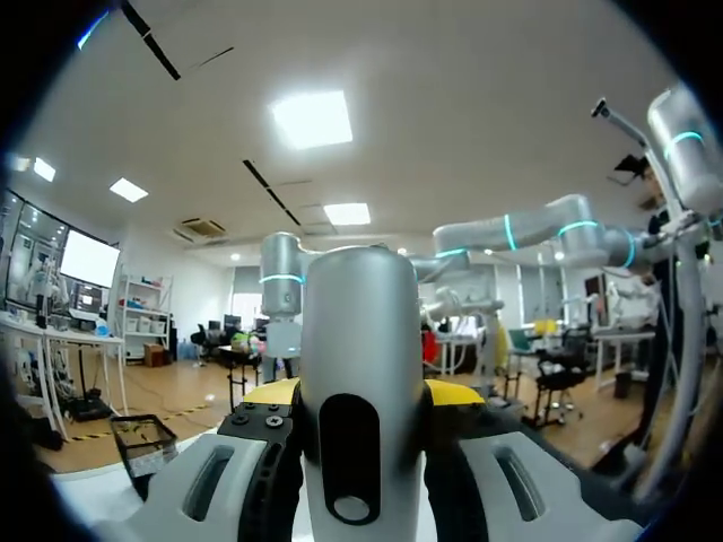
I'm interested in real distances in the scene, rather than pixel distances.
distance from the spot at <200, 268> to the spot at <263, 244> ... 545.3 centimetres
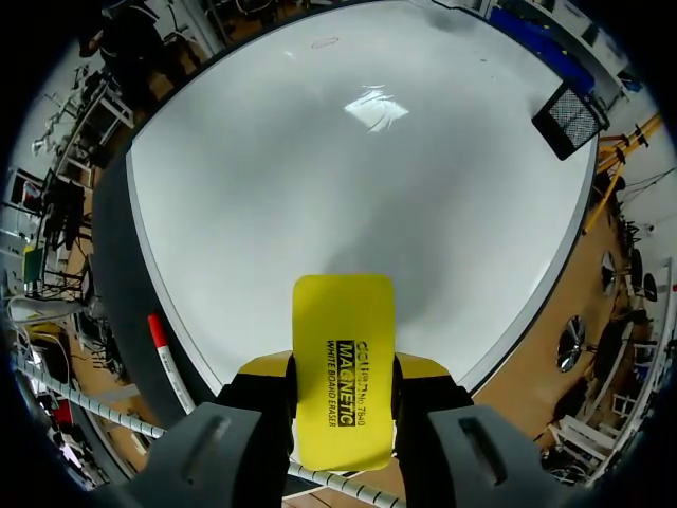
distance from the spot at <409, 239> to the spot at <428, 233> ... 1.7 centimetres
